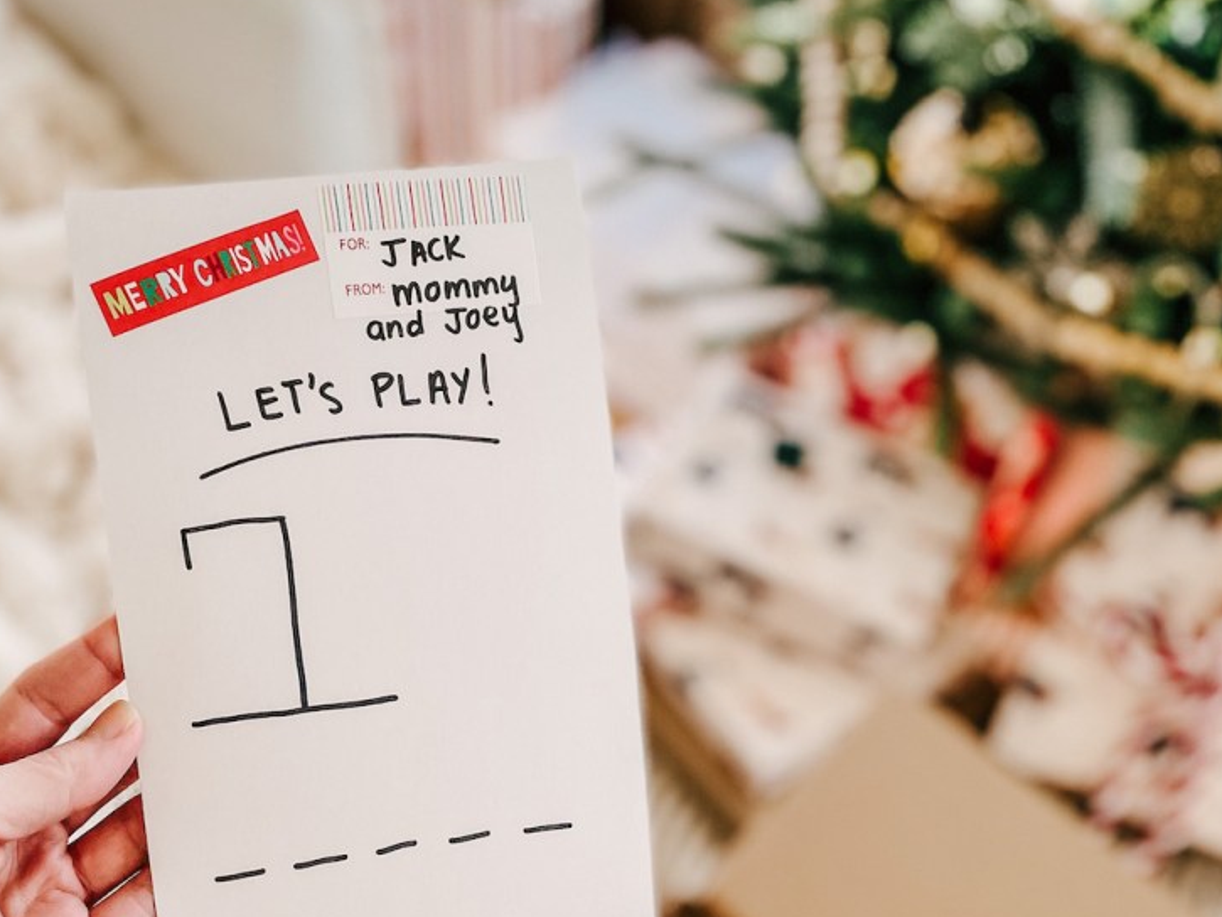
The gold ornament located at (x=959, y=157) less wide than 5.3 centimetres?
no

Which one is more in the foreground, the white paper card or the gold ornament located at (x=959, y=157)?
the white paper card

